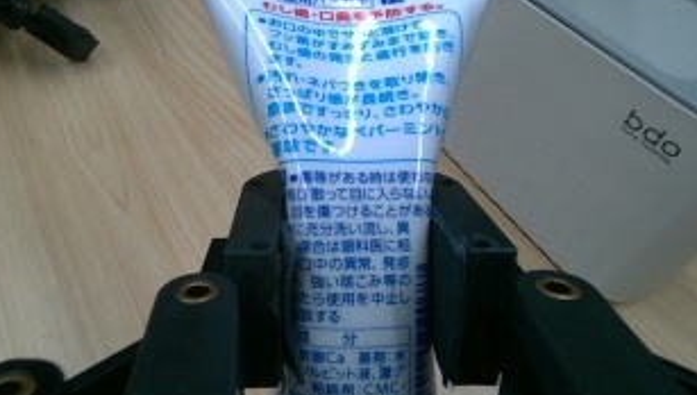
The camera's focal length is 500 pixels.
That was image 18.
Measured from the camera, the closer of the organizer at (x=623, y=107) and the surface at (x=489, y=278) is the surface at (x=489, y=278).
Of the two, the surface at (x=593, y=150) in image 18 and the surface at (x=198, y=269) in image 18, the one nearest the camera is the surface at (x=593, y=150) in image 18.
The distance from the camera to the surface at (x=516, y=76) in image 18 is 21.2cm.
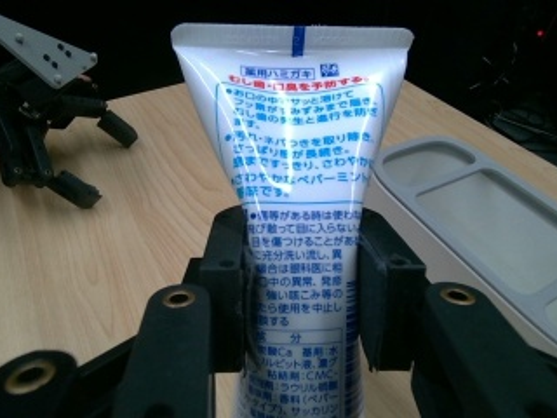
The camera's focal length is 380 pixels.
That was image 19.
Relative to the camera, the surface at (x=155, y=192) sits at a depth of 36.1cm.
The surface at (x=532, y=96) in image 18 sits 21.1cm from the camera.
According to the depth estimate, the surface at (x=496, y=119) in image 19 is 180.4cm from the camera.
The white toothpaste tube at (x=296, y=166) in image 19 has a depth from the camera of 8.8cm.
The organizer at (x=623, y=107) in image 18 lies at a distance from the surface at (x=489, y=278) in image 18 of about 13.4cm.
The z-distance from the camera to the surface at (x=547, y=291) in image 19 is 16.8cm.
